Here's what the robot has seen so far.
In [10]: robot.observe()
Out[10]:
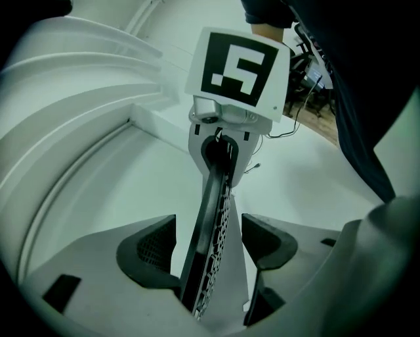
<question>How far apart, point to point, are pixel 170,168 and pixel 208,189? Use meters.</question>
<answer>0.696 metres.</answer>
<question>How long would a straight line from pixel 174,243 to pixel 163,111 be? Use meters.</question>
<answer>1.119 metres.</answer>
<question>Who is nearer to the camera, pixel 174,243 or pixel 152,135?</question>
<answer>Pixel 174,243.</answer>
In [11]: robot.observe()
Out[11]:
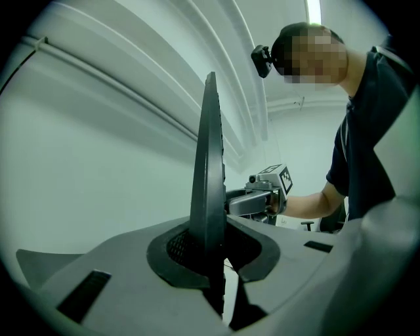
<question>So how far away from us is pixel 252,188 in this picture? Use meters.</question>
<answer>0.214 metres.</answer>
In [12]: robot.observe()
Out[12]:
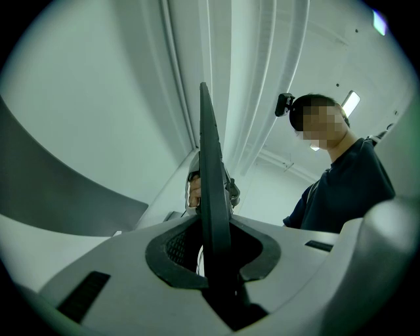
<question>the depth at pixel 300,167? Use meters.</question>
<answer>2.269 metres.</answer>
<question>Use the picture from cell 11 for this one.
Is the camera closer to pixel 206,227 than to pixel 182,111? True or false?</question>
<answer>True.</answer>
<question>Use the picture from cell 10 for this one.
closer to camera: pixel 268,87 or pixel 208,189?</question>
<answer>Pixel 268,87.</answer>
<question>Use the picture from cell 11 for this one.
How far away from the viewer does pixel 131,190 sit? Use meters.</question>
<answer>0.452 metres.</answer>
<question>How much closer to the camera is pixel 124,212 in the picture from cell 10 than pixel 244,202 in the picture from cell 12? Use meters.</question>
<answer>1.582 metres.</answer>
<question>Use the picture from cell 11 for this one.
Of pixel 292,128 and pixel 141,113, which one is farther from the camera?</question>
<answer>Pixel 292,128.</answer>
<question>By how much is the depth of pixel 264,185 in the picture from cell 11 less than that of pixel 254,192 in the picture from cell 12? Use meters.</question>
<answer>1.935 metres.</answer>
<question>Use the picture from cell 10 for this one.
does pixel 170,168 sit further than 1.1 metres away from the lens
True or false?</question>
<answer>False.</answer>
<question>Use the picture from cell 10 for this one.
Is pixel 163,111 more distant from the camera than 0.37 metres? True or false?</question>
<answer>True.</answer>
